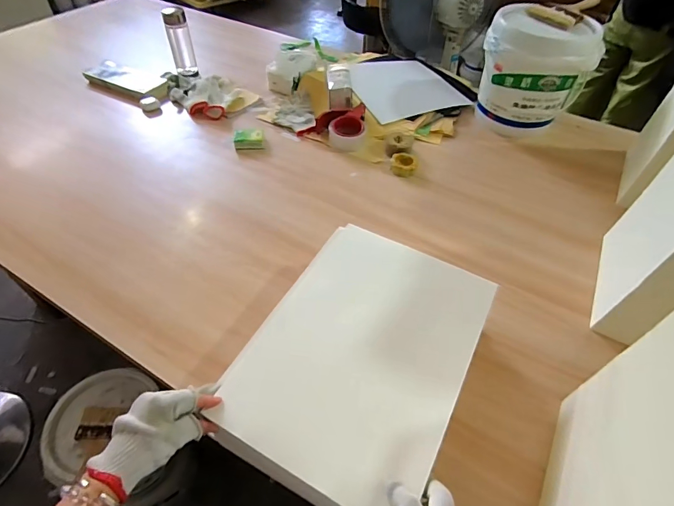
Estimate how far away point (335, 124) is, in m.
0.996
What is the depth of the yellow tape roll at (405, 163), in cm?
96.4
